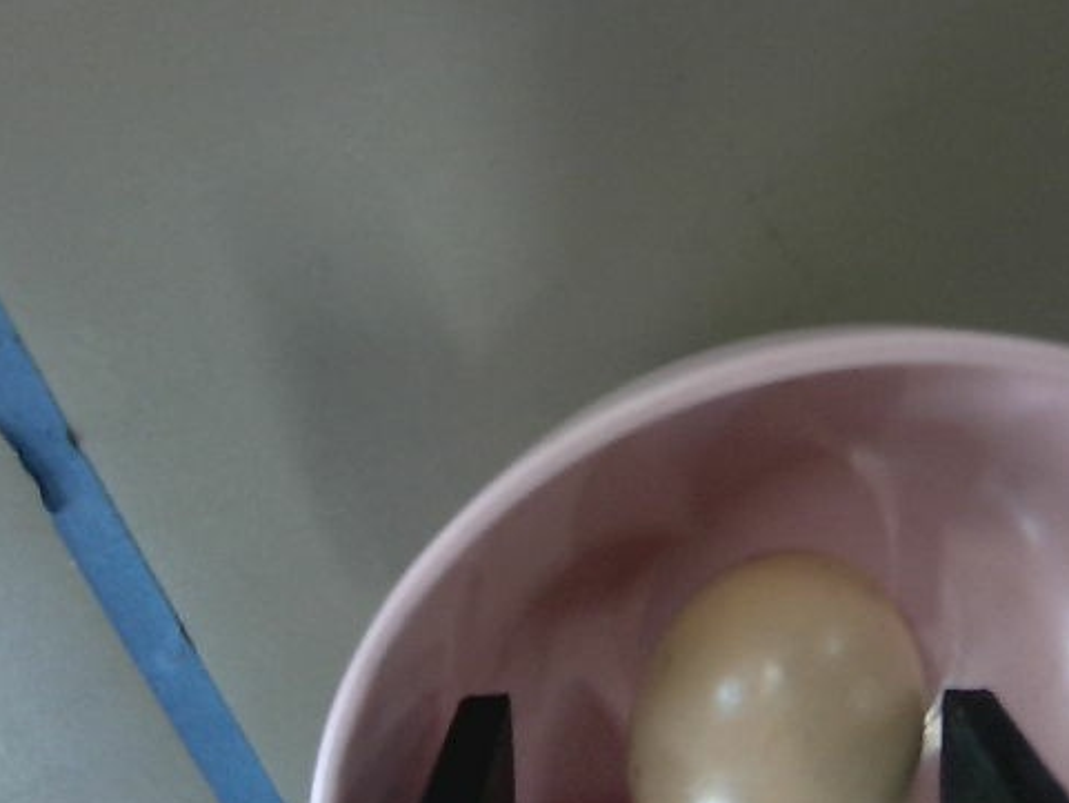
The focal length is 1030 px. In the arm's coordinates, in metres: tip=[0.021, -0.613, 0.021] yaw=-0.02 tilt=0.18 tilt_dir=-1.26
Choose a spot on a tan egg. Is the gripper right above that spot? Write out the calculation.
Tan egg: at (781, 701)
Spot straight below the gripper: (721, 742)
Error right in the image ≈ 0.006 m
Error up in the image ≈ 0.016 m
Image right, in the arm's axes = (cos(yaw), sin(yaw)) = (cos(-0.02), sin(-0.02)) = (1.000, -0.020)
Image up, in the arm's axes = (-sin(yaw), cos(yaw)) = (0.020, 1.000)
Move = error right * image right + error up * image up = 0.006 * (1.000, -0.020) + 0.016 * (0.020, 1.000) = (0.006, 0.016) m
New position = tip + move = (0.021, -0.613) + (0.006, 0.016) = (0.027, -0.597) m
Length of the move = sqrt(0.006^2 + 0.016^2) = 0.017 m
Lined up (within 0.02 m)? 0.017 < 0.02, so yes
